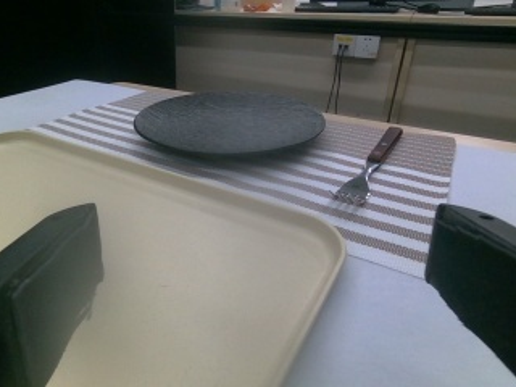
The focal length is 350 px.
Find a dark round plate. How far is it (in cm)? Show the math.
Pixel: (212, 124)
Endpoints: (134, 124), (324, 124)
Size in pixels = 324 - 134 = 190 px
True size: about 20.1 cm
Distance = focal length * true size / size in pixels = 350 * 20.1 / 190 = 37.0 cm
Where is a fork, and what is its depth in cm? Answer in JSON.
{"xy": [352, 194], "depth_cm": 28.1}
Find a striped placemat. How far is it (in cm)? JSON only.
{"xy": [292, 176], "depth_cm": 31.2}
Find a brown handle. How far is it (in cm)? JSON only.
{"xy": [389, 139], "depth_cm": 36.6}
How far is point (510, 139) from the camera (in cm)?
126.6
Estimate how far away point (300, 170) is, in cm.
32.3
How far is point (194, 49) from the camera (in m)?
1.650
